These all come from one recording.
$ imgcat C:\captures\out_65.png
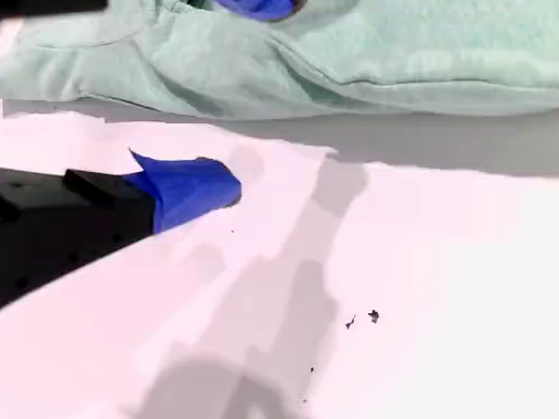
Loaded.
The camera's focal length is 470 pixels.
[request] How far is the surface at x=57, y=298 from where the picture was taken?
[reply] Roughly 19.0 cm.
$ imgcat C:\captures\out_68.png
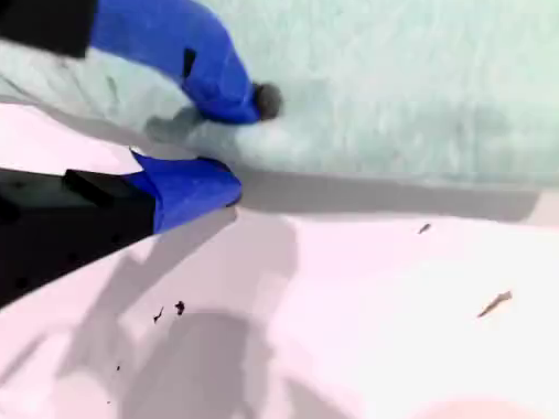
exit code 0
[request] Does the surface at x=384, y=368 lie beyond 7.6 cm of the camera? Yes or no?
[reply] Yes.
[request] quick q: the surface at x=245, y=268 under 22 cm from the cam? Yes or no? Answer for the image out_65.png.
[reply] Yes.
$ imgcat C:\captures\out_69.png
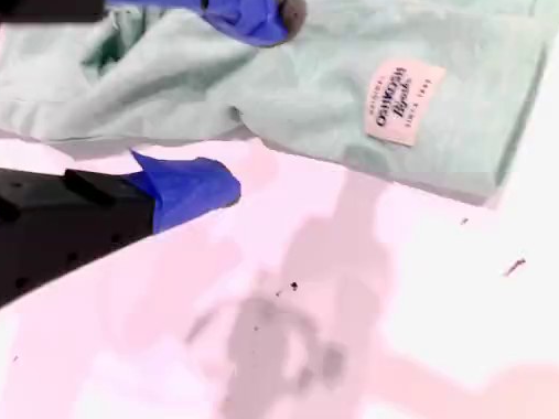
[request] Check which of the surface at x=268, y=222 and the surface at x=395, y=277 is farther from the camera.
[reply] The surface at x=268, y=222.
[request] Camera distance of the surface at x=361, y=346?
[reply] Roughly 15.3 cm.
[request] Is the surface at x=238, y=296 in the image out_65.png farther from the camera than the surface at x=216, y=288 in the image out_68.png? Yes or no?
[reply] Yes.
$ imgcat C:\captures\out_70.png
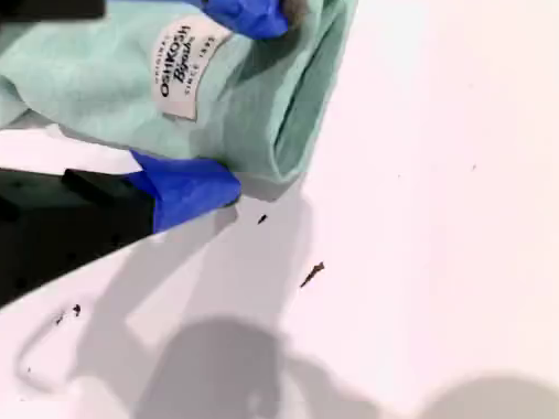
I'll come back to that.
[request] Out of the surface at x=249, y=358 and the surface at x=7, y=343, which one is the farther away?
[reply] The surface at x=7, y=343.
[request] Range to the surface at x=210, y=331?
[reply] Roughly 12.3 cm.
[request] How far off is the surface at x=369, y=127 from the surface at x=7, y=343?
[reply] Roughly 13.3 cm.
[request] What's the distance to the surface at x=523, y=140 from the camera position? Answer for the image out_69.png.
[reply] Roughly 12.5 cm.
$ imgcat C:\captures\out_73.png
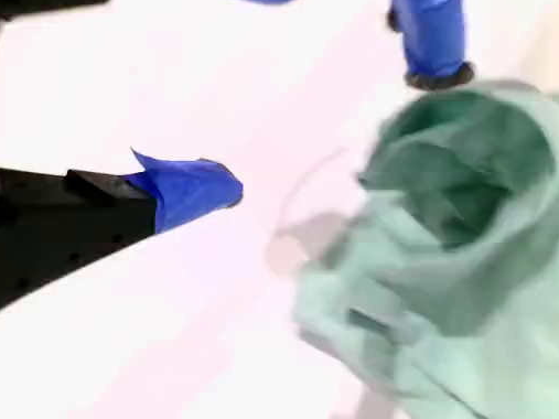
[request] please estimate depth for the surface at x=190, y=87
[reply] Roughly 30.1 cm.
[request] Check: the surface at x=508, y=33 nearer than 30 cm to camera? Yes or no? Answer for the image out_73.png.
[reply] Yes.
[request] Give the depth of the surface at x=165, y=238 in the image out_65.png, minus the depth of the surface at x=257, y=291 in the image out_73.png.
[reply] -3.9 cm.
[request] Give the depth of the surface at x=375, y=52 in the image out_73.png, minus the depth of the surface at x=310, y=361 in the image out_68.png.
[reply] 11.6 cm.
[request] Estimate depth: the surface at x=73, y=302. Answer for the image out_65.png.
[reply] Roughly 18.6 cm.
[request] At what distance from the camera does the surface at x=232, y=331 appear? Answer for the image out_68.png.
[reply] Roughly 11.9 cm.
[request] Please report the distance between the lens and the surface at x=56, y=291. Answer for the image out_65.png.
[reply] Roughly 19.2 cm.
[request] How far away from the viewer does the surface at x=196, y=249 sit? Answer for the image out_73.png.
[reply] Roughly 24.5 cm.
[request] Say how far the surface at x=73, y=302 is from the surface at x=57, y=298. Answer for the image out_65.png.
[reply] Roughly 0.9 cm.
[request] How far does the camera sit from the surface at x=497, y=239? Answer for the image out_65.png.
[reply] Roughly 12.4 cm.
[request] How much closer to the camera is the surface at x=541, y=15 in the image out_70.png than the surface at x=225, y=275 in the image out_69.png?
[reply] 8.3 cm.
